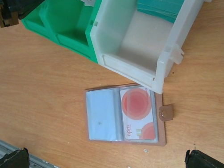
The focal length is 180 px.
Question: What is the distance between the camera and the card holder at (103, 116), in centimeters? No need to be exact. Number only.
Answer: 33

